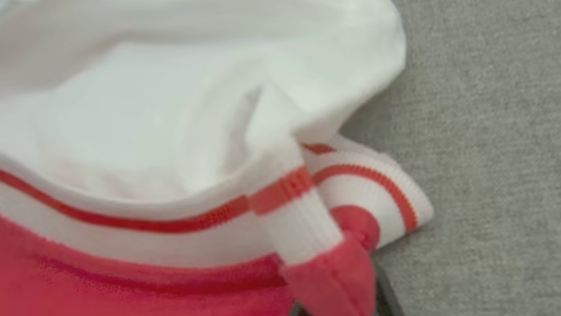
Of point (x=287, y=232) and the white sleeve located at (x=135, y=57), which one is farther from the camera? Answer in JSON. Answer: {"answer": "white sleeve located at (x=135, y=57)"}
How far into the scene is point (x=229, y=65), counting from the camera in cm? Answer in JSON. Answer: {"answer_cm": 11.9}
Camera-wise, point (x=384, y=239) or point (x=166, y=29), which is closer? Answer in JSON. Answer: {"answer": "point (x=384, y=239)"}
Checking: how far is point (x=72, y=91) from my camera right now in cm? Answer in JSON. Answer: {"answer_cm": 12.4}
